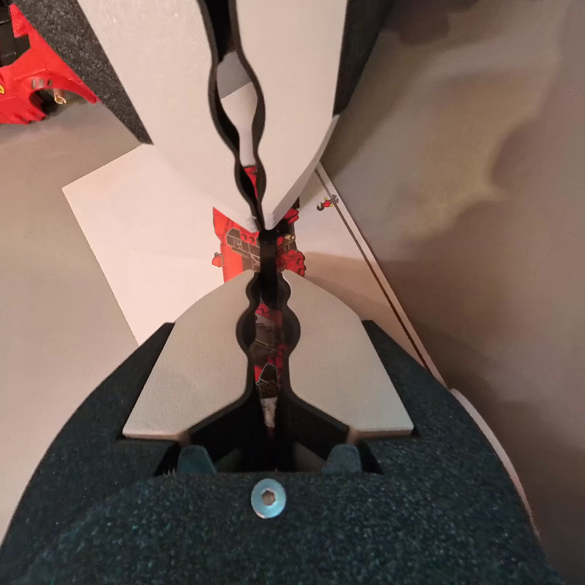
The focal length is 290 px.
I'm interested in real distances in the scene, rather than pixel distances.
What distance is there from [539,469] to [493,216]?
118 mm

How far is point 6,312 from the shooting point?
0.482ft

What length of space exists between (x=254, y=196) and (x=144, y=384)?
0.08m

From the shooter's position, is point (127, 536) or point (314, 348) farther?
point (314, 348)

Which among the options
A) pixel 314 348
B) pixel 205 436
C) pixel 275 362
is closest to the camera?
pixel 205 436

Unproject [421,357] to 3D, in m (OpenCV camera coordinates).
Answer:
(0.061, 0.031, 0.146)

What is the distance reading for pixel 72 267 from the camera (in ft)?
0.49

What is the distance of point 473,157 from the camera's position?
0.496 ft

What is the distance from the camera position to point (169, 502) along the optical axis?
0.156 ft

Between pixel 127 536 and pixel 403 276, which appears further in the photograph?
pixel 403 276

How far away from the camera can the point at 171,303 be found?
0.484 feet

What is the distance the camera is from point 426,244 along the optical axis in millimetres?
149

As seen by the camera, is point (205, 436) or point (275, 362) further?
point (275, 362)

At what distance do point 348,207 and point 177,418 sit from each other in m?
0.12

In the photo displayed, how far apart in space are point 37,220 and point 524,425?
0.870ft

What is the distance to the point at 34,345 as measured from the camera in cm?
14.6

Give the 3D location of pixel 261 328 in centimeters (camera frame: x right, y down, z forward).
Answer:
(-1.7, 1.9, 14.6)

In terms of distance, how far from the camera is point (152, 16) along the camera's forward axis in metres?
0.07

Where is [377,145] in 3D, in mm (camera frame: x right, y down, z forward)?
(42, -73, 151)

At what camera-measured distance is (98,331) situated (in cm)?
14.7

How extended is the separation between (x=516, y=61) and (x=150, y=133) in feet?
0.58

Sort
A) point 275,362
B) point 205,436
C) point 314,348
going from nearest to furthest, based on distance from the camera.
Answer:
point 205,436, point 314,348, point 275,362

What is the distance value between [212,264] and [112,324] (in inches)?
2.43
